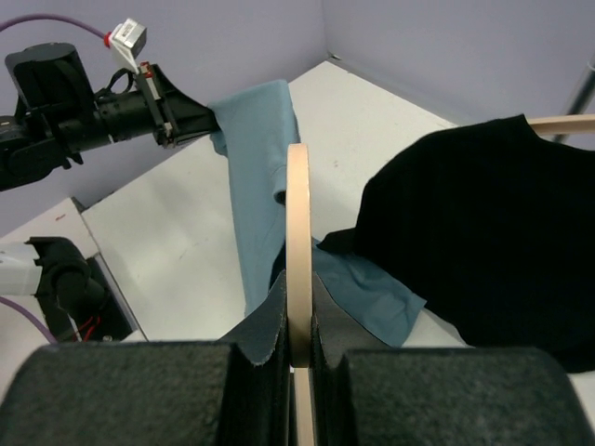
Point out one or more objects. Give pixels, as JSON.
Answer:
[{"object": "hanger", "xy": [297, 214]}, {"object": "t-shirt", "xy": [256, 157]}]

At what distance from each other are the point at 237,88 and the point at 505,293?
74.1 cm

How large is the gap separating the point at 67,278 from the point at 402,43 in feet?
2.534

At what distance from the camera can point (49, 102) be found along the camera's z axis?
397 millimetres

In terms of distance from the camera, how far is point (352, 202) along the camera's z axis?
673 millimetres

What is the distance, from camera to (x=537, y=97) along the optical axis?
61.9 cm

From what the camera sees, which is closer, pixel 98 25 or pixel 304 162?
pixel 304 162

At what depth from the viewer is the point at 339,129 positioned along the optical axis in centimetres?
79.6

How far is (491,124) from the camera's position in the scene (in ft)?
1.050

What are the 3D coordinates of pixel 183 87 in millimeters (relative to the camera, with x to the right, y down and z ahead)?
(-270, -313, 808)

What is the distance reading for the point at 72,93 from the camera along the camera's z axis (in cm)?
40.0

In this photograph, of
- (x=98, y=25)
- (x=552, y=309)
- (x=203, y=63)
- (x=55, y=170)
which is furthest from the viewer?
(x=203, y=63)

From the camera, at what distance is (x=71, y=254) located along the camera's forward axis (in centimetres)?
53.4

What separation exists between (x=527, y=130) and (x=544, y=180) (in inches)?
2.32

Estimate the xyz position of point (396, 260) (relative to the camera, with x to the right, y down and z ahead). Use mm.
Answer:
(127, 44, 509)

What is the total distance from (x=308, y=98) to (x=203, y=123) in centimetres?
44.0

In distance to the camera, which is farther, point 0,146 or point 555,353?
point 555,353

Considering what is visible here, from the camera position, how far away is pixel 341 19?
34.96 inches
